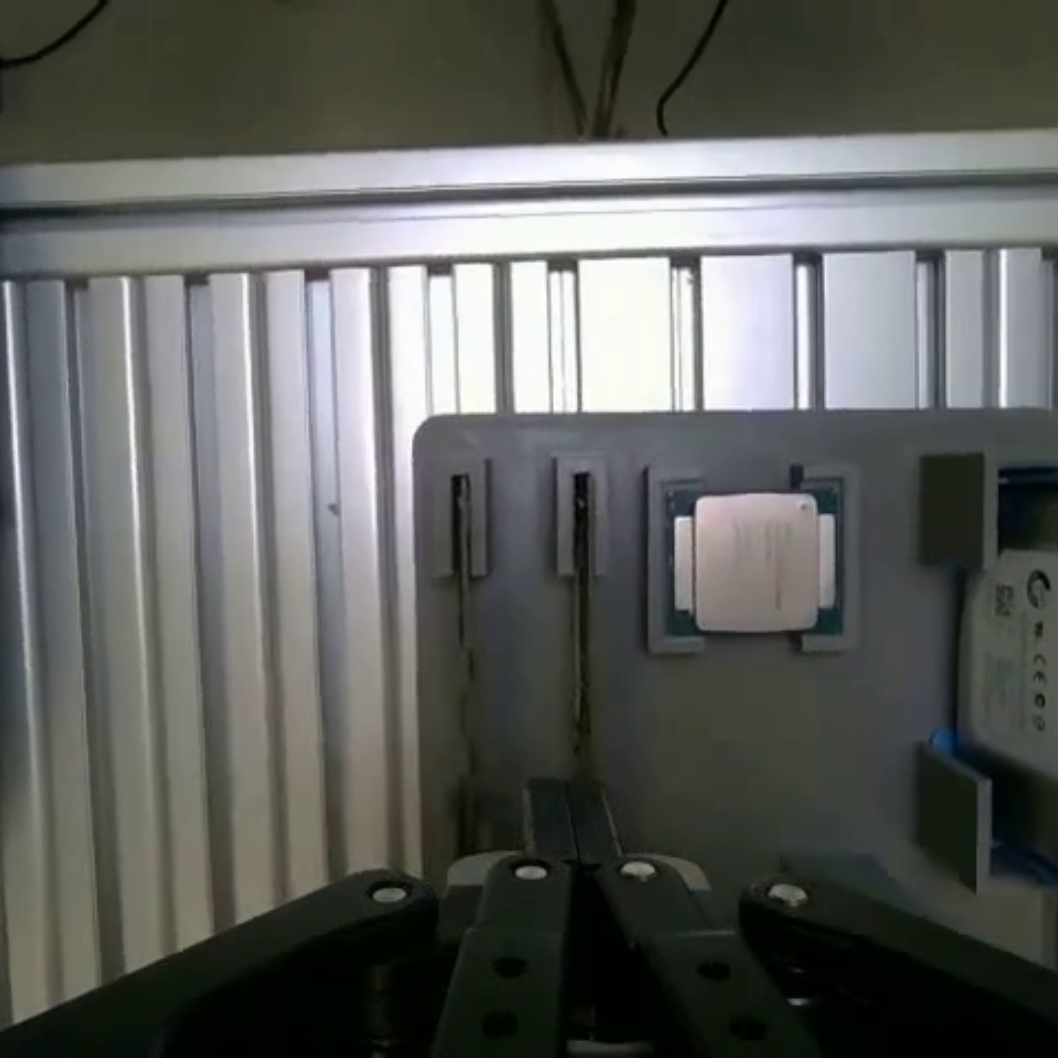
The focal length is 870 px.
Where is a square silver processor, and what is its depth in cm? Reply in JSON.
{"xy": [757, 563], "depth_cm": 26.3}
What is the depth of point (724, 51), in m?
1.077
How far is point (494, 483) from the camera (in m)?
0.278
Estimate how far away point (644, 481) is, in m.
0.271
